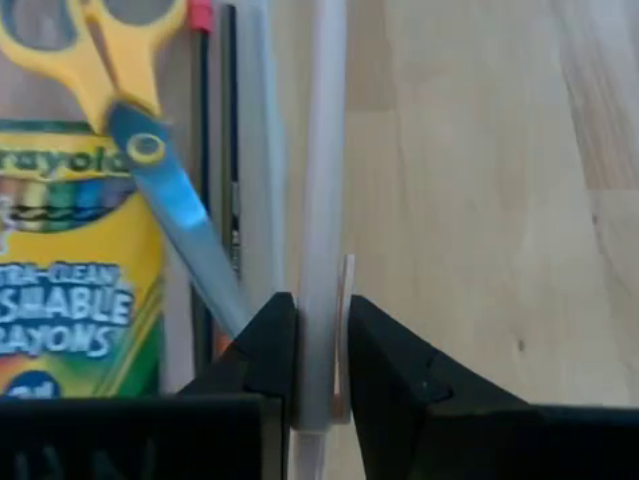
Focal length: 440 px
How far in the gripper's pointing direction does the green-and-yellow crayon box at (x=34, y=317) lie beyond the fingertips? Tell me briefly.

15 mm ahead.

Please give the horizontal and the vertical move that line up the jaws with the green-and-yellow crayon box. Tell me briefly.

84 mm to the left and 9 mm down.

